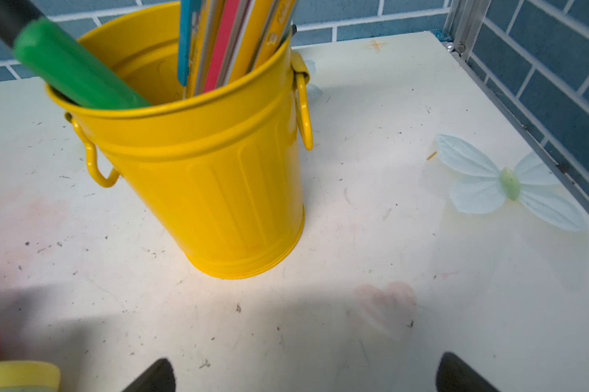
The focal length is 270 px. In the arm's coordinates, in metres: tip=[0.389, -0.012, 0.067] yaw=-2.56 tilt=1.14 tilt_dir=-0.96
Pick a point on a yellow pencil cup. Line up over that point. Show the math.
Yellow pencil cup: pixel (203, 154)
Spot straight below the gripper: (306, 390)
Gap right in the image ≈ -0.034 m
Gap up in the image ≈ 0.058 m
Image right, in the arm's axes = (cos(yaw), sin(yaw)) = (cos(-2.56), sin(-2.56)) = (-0.836, -0.549)
Image up, in the arm's axes = (-sin(yaw), cos(yaw)) = (0.549, -0.836)
Move = gap right × image right + gap up × image up = -0.034 × (-0.836, -0.549) + 0.058 × (0.549, -0.836) = (0.060, -0.030) m
Target = tip + move = (0.389, -0.012) + (0.060, -0.030) = (0.449, -0.042) m
Length of the move = √(0.060² + (-0.030)²) = 0.067 m
Lined up before moving (within 0.02 m)? 0.067 ≥ 0.02, so no
